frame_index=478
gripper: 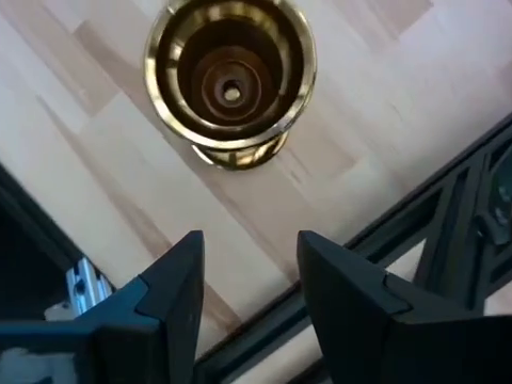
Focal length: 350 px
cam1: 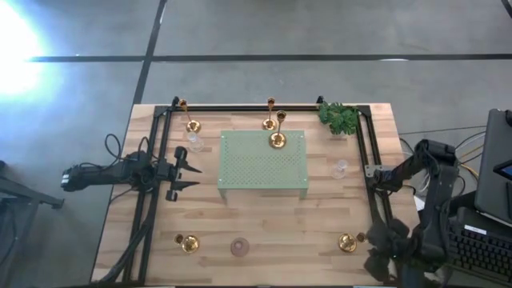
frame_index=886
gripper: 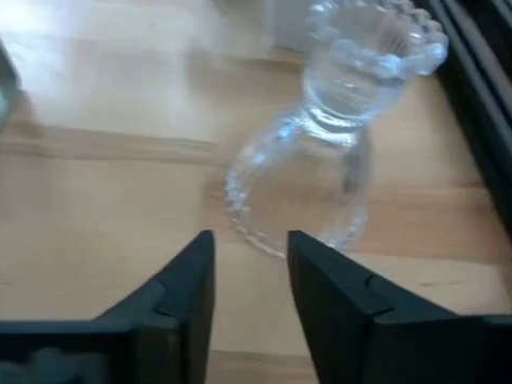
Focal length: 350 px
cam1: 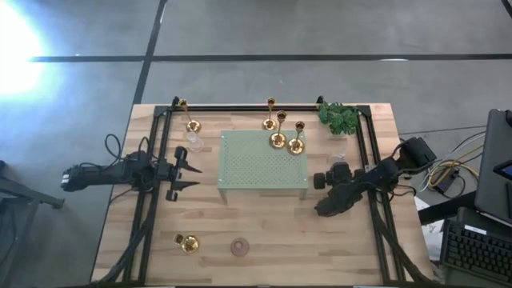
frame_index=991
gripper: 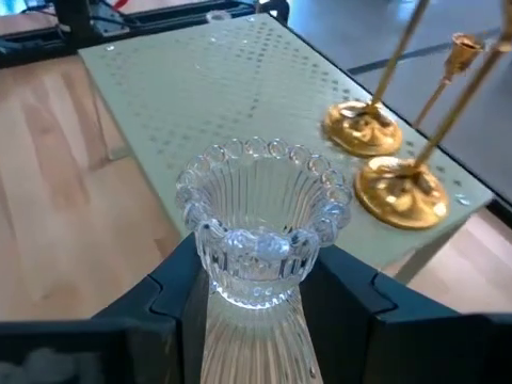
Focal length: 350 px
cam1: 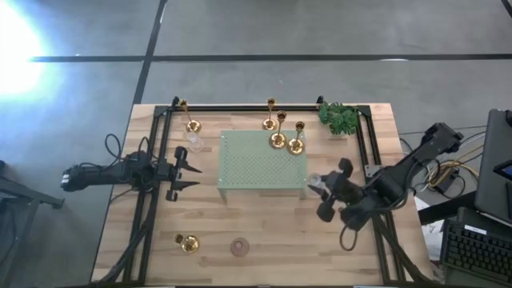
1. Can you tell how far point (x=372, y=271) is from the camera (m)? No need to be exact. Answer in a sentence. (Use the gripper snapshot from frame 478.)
Along the camera's viewing axis, point (x=372, y=271) is 0.08 m out.
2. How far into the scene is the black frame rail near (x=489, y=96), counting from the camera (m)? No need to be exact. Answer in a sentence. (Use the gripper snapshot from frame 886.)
Seen from the camera, the black frame rail near (x=489, y=96) lies at a depth of 0.21 m.
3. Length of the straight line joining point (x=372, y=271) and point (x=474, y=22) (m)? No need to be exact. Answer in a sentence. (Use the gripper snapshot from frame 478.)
The straight-line distance between point (x=372, y=271) and point (x=474, y=22) is 0.22 m.
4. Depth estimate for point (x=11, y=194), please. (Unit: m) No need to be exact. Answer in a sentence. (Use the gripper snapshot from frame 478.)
In camera coordinates, point (x=11, y=194) has a depth of 0.23 m.
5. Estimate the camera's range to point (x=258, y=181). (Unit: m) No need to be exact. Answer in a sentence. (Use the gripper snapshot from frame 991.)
The camera is separated from point (x=258, y=181) by 0.11 m.
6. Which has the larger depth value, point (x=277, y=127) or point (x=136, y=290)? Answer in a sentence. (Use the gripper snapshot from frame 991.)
Between point (x=136, y=290) and point (x=277, y=127), the one that lies farther from the camera is point (x=277, y=127).
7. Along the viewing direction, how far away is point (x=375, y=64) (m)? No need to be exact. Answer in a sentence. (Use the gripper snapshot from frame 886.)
The z-distance from the camera to point (x=375, y=64) is 0.13 m.
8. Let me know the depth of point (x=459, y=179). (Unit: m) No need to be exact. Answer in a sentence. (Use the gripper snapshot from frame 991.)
Looking through the camera, point (x=459, y=179) is about 0.30 m away.
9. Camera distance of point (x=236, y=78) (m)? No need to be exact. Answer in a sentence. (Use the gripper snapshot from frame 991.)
Point (x=236, y=78) appears at a camera distance of 0.35 m.
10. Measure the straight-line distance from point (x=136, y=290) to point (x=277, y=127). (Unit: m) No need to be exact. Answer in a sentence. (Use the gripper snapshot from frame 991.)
The estimated distance from point (x=277, y=127) to point (x=136, y=290) is 0.26 m.
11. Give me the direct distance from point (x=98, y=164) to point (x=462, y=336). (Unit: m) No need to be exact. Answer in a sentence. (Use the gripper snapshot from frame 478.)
The actual distance between point (x=98, y=164) and point (x=462, y=336) is close to 0.23 m.
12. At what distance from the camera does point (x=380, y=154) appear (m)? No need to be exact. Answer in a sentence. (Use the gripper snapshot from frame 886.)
Point (x=380, y=154) lies at roughly 0.21 m from the camera.
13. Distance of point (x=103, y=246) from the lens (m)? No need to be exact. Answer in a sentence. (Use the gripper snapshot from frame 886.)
Looking through the camera, point (x=103, y=246) is about 0.15 m away.
